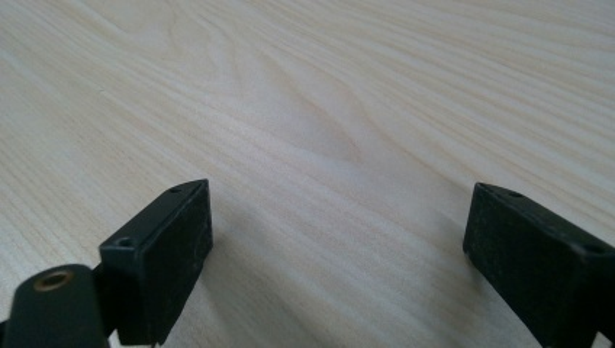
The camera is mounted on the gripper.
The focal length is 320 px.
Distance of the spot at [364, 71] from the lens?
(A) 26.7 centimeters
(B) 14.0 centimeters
B
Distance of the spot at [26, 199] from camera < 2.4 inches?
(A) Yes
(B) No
B
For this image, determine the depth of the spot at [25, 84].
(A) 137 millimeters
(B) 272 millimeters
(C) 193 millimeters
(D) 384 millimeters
A
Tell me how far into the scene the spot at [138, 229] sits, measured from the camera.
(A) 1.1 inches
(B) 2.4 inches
B
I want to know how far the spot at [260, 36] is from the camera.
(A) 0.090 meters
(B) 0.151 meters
B
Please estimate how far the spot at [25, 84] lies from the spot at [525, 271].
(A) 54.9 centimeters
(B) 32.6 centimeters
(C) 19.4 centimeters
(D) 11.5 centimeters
C
